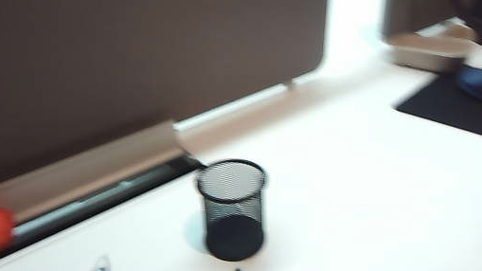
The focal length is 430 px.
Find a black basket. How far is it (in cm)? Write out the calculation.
Pixel: (231, 207)
Edge pixels: (231, 159), (231, 261)
Apparent size = 261 − 159 = 102 px
Real size ≈ 12.7 cm
Depth = focal length × real size / apparent size = 430 × 12.7 / 102 = 53.5 cm
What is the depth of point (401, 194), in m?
0.629
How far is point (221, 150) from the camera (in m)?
0.780
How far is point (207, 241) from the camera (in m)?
0.556
